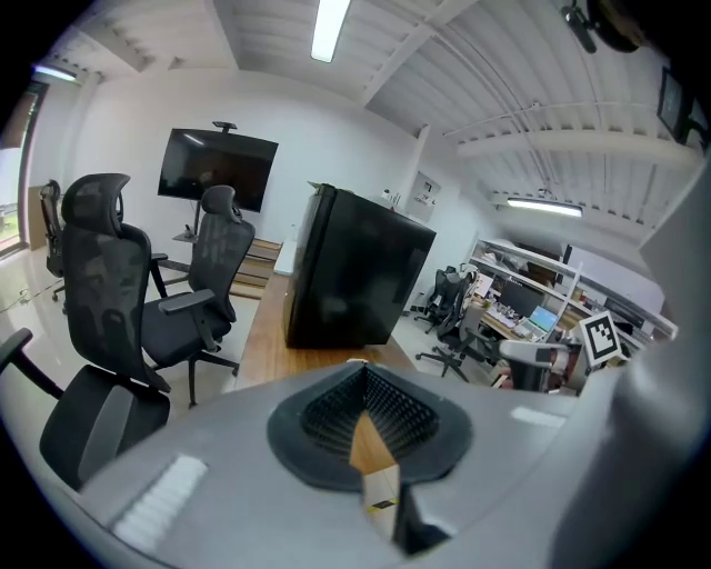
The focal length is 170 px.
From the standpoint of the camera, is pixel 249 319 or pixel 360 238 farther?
pixel 249 319

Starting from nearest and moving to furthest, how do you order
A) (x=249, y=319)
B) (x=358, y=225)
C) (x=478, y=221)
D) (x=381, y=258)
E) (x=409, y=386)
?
1. (x=409, y=386)
2. (x=358, y=225)
3. (x=381, y=258)
4. (x=249, y=319)
5. (x=478, y=221)

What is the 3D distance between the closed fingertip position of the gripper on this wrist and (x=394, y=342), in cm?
65.9

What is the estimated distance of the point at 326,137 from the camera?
5.154 ft

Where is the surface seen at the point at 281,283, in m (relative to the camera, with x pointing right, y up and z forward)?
(-0.416, -0.009, 0.869)

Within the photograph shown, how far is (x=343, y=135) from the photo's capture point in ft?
5.308

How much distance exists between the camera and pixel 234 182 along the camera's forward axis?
1235mm

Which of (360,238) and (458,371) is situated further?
(458,371)

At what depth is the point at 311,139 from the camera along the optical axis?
1537 mm

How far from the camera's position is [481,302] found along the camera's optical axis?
2.058 metres

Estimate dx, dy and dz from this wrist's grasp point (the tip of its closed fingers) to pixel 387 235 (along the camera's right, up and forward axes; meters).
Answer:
(0.072, 0.182, 0.333)

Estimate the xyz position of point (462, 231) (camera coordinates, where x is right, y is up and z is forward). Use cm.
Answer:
(186.1, 90.1, 263.5)

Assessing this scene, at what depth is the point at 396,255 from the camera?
18.87 inches

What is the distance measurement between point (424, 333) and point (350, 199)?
249.0cm

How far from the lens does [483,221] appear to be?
2.803m

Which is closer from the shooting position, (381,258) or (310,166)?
(381,258)

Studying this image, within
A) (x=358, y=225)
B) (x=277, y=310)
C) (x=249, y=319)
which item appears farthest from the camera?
(x=249, y=319)

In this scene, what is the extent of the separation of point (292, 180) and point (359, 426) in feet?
7.021

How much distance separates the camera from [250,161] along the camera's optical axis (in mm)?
1208

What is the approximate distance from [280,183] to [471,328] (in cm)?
249.9

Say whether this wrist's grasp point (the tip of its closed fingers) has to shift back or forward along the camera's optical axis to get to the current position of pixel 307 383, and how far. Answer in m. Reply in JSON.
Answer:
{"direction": "back", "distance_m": 0.032}

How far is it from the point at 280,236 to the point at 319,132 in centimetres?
131.0

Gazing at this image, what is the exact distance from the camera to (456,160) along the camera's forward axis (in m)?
2.007

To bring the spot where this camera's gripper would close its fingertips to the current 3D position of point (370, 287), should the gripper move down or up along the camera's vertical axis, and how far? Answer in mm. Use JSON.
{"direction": "up", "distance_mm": 39}

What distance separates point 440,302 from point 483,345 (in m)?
1.033

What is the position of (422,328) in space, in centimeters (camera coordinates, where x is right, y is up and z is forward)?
(104.9, -74.7, 256.4)

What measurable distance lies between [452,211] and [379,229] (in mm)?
2595
